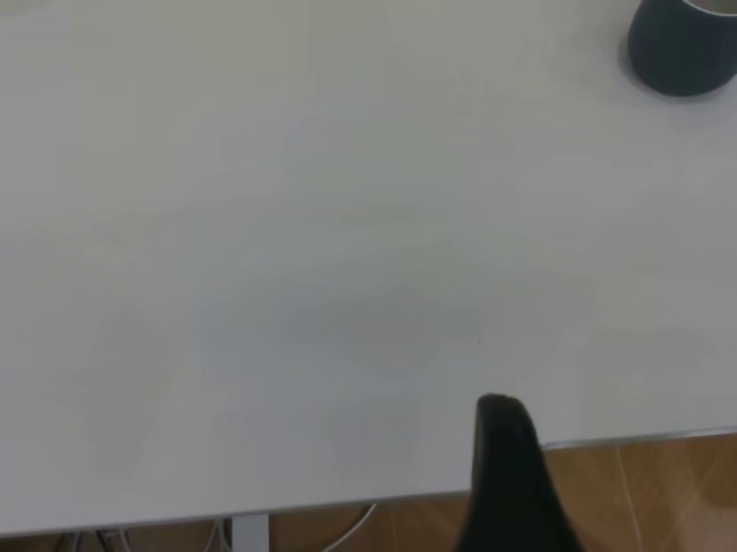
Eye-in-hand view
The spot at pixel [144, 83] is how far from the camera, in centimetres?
It's 59.1 cm away.
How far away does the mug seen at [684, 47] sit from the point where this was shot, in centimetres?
Somewhere near 52.4 cm.
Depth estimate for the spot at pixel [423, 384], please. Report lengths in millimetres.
479 mm from the camera.
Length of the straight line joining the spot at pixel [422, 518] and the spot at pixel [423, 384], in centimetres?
About 88.4 cm, straight-line.
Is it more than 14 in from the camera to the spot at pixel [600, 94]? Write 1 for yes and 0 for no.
1
